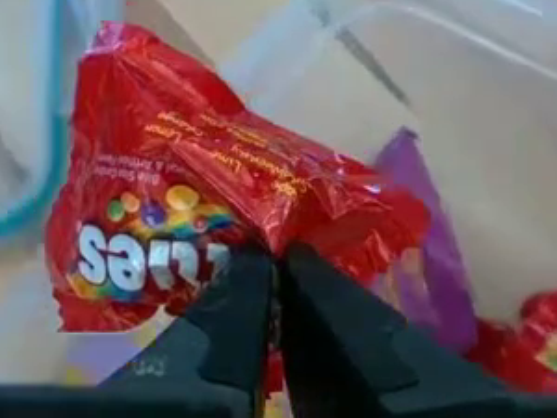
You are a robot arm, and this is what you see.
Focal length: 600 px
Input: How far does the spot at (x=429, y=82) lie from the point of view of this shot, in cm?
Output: 23.9cm.
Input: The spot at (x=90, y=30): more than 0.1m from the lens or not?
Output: Yep.
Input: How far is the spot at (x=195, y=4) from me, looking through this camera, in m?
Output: 0.276m.
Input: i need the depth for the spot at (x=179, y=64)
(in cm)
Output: 11.3cm.
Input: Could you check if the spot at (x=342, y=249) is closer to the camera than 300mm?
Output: Yep.
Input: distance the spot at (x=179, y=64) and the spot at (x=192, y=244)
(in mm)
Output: 36mm.
